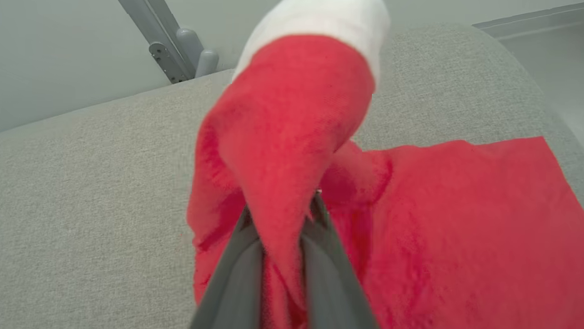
1. What's the depth to pixel (450, 271)?
~20.3 centimeters
2. How far into the scene is pixel (91, 164), counting from the camera?
~31.6 centimeters
3. How far back from pixel (515, 149) is pixel (118, 63) along the optical axis?
~35.8 centimeters
